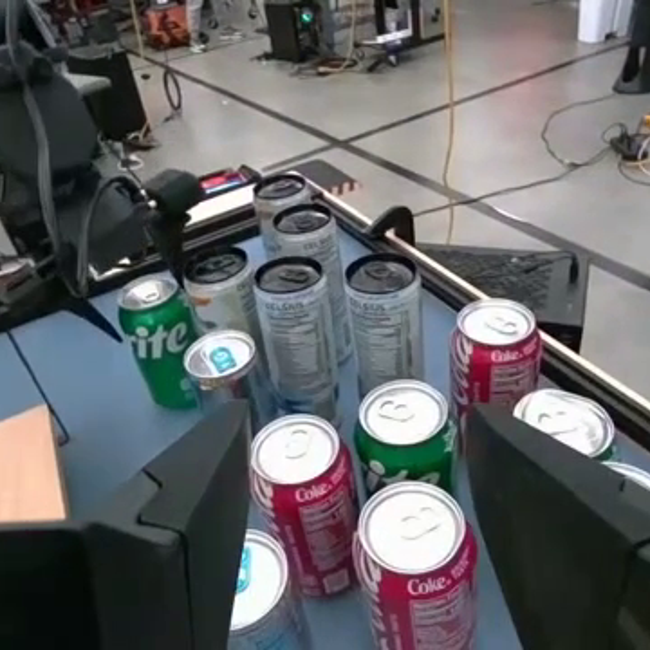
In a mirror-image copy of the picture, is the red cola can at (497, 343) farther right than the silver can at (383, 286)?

no

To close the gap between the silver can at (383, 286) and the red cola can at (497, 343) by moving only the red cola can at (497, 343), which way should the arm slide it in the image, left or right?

left

